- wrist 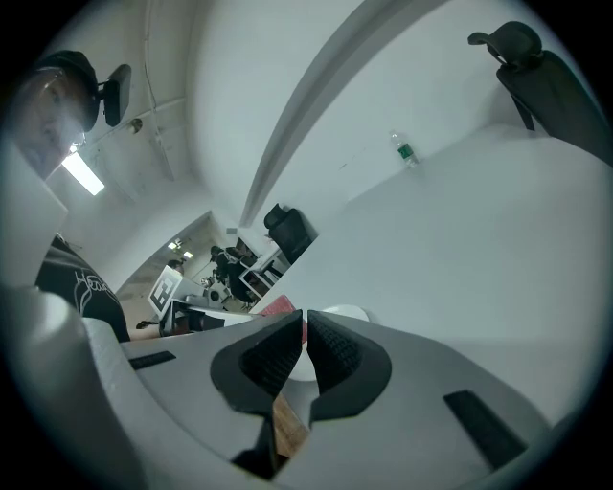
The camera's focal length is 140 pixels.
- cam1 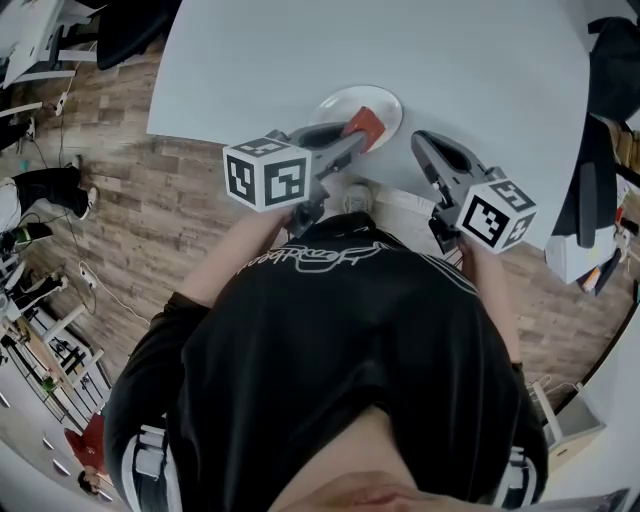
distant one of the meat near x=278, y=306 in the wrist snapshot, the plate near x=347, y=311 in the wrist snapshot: plate
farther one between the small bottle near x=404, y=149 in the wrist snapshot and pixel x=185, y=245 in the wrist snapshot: pixel x=185, y=245 in the wrist snapshot
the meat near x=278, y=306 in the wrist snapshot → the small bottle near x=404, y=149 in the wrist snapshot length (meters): 0.83
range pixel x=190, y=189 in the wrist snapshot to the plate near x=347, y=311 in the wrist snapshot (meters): 3.25
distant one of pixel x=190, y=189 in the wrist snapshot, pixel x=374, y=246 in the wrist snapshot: pixel x=190, y=189 in the wrist snapshot
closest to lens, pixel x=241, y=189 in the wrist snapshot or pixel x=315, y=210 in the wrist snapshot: pixel x=315, y=210 in the wrist snapshot
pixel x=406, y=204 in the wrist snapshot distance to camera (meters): 0.36
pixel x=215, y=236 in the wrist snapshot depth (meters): 3.99
